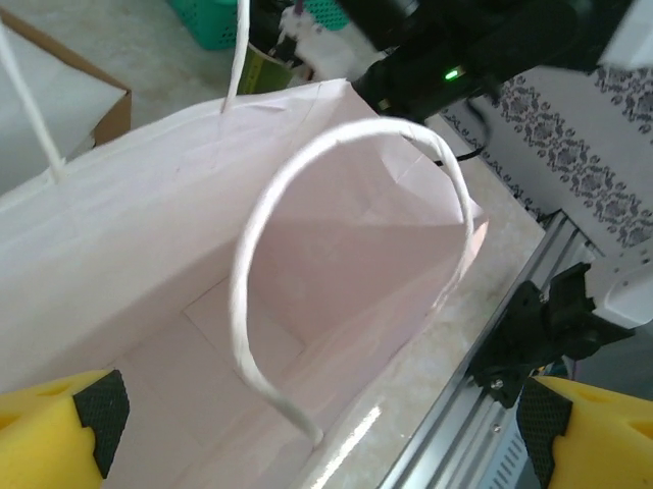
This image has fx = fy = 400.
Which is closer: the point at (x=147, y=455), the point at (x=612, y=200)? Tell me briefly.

It looks like the point at (x=147, y=455) is nearer.

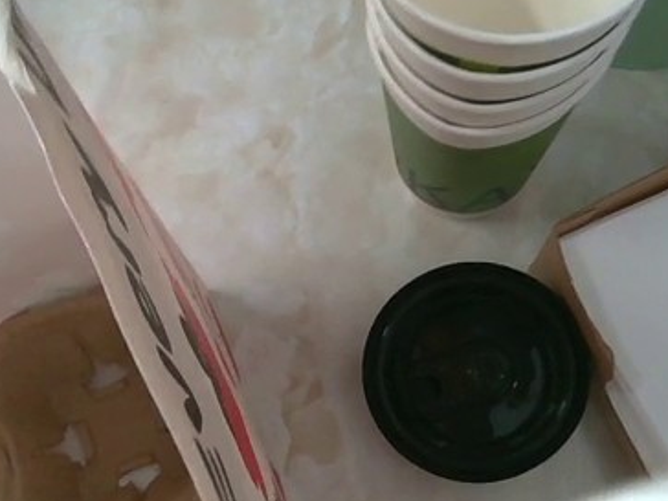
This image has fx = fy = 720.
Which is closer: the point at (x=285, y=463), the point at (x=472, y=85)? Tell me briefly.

It looks like the point at (x=472, y=85) is nearer.

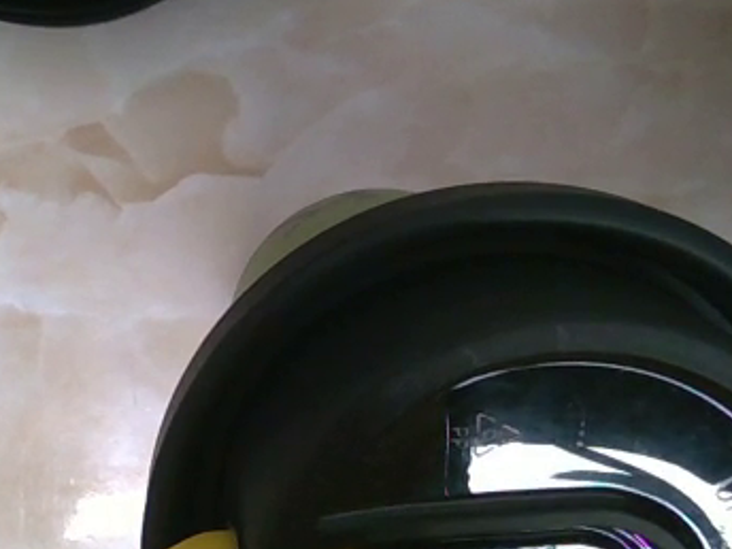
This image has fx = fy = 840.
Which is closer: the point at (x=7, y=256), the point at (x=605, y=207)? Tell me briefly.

It looks like the point at (x=605, y=207) is nearer.

